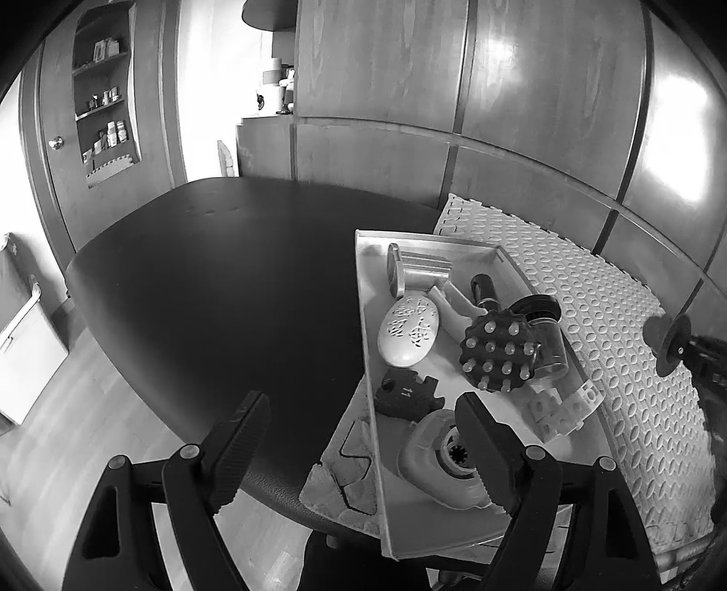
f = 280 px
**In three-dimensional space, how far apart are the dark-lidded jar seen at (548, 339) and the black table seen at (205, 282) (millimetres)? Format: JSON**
{"value_mm": 388}

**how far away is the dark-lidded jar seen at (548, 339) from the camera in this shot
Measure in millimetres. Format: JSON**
{"value_mm": 190}

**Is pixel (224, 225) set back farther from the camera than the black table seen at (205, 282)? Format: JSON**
{"value": true}

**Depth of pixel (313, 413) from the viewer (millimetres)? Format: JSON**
{"value_mm": 203}

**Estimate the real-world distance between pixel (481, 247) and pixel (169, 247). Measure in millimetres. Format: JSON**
{"value_mm": 499}

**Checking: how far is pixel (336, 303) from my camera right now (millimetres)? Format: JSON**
{"value_mm": 300}

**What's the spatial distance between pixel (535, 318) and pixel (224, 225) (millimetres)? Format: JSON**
{"value_mm": 498}

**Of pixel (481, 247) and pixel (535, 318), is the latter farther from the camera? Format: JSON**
{"value": false}

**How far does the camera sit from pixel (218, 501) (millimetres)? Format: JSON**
{"value_mm": 57}

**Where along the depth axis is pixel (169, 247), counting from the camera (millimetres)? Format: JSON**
{"value_mm": 400}

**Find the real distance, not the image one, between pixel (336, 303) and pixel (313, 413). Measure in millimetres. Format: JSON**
{"value_mm": 131}

